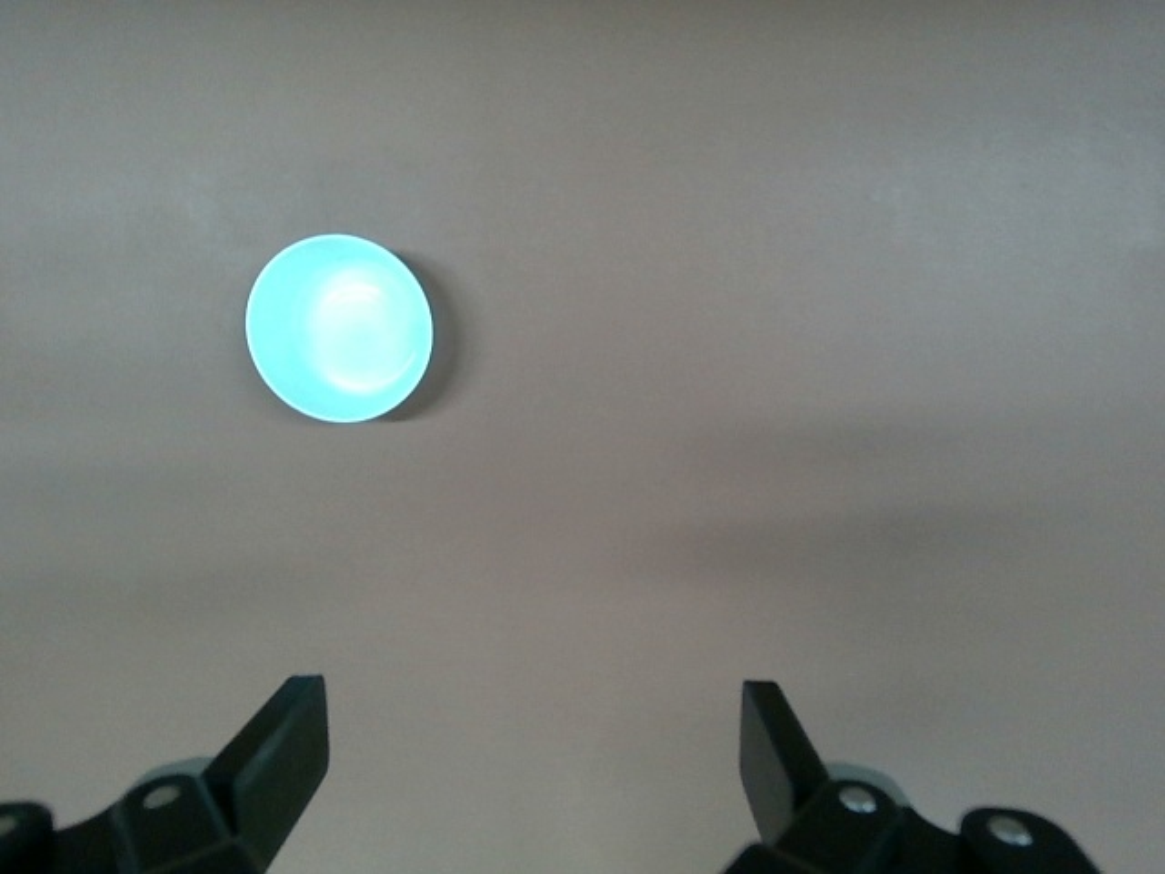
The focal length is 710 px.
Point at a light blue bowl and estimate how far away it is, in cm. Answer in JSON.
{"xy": [337, 310], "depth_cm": 48.9}
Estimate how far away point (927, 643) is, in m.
0.546
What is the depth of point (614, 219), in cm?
48.6
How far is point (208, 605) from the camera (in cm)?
52.5
